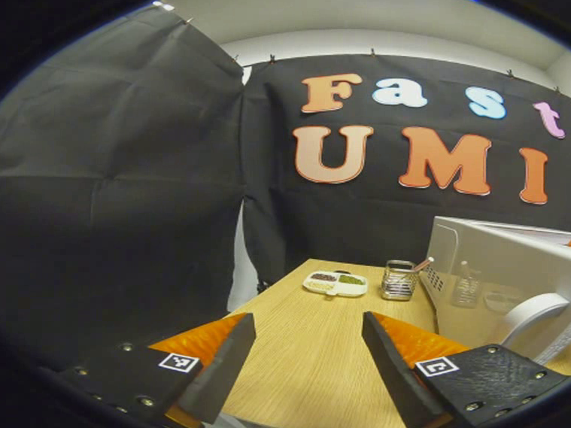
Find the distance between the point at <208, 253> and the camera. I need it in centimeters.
97.0
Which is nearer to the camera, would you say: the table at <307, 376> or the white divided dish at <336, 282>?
table
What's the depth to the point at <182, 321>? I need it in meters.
0.821
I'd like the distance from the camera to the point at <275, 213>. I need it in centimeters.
112.4
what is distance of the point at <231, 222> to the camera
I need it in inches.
43.0
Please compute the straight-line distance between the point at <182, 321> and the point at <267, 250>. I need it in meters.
0.547
